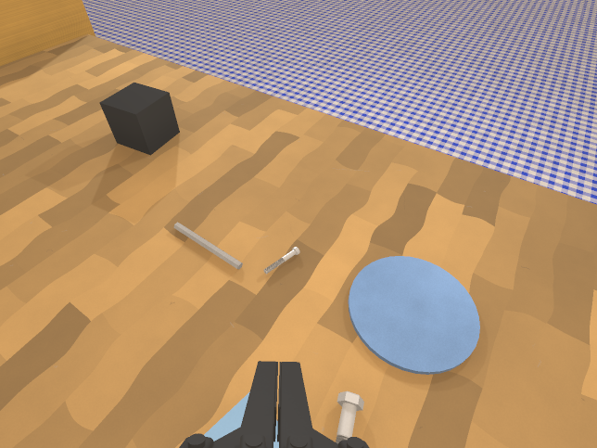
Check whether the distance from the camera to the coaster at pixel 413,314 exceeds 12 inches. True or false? false
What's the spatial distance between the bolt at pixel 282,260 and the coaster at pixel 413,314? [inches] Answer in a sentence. I get 3.9 inches.
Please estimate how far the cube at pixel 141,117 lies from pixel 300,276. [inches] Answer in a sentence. I'd say 8.3 inches.
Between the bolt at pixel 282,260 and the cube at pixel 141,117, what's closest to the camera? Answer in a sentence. The bolt is closer.
